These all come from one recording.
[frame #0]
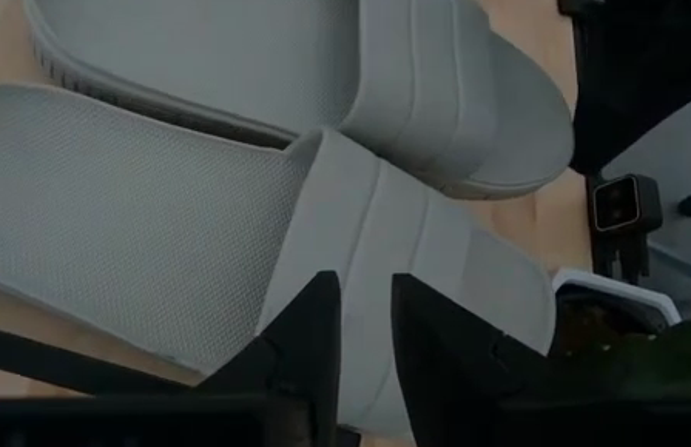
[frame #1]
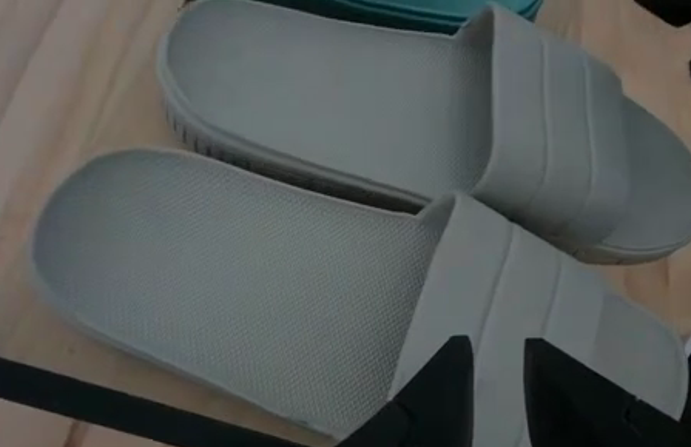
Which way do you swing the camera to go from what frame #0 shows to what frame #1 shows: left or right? left
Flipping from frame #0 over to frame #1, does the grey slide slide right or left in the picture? right
